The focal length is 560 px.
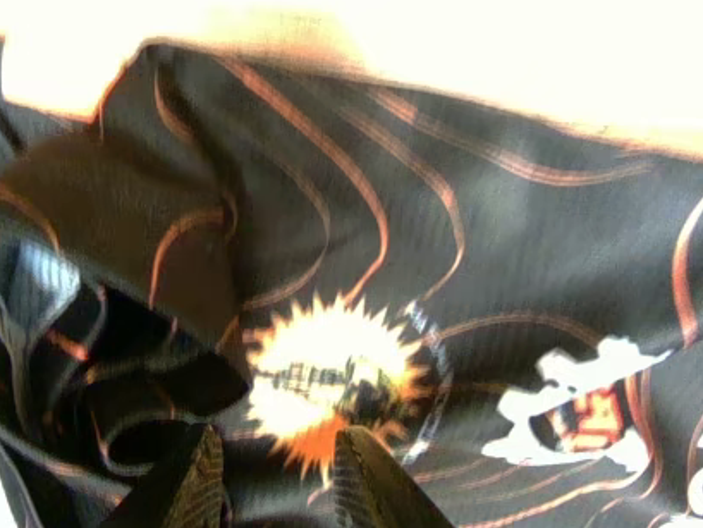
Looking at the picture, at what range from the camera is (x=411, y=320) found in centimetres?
12.2

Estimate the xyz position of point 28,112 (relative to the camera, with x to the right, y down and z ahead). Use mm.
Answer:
(-75, -35, 119)

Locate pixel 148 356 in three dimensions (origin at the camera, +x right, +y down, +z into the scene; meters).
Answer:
(-0.042, 0.019, 0.111)

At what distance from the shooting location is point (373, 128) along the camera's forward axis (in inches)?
4.87

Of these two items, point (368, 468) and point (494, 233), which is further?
point (494, 233)

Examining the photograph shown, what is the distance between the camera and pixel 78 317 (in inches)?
4.15

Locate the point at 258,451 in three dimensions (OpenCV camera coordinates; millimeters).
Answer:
(-21, 41, 122)

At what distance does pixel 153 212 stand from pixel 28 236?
2.4 centimetres

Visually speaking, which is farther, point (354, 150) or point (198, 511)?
point (354, 150)

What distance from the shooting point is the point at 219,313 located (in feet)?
0.351

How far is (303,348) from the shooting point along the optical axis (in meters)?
0.121

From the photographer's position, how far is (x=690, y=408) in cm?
13.0

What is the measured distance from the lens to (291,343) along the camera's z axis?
121 mm

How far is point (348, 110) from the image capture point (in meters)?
0.123

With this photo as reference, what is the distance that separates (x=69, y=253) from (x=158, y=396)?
0.036 metres

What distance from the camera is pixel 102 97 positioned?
0.113 m

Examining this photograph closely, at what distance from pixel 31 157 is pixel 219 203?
3.8cm

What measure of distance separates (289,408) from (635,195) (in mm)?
84

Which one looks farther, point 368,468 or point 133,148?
point 133,148

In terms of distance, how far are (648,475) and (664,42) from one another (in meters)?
0.097

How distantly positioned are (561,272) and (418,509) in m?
0.070
